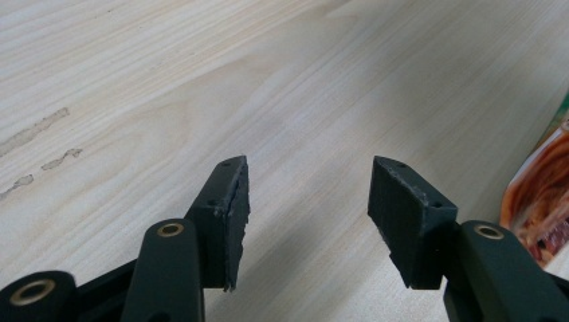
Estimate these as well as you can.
Pick the nearer of pixel (239, 79) and the packet at (544, 195). -> packet at (544, 195)
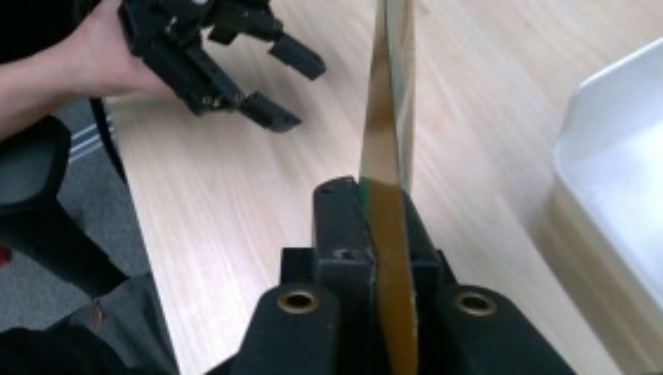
Pick the nearer of pixel (624, 312) and pixel (81, 373). -> pixel (624, 312)
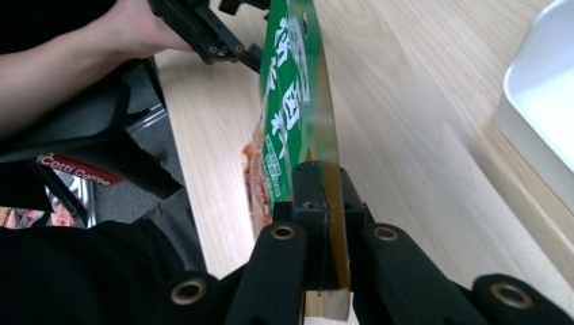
Pick the nearer of pixel (43, 67) and pixel (482, 84). -> pixel (482, 84)
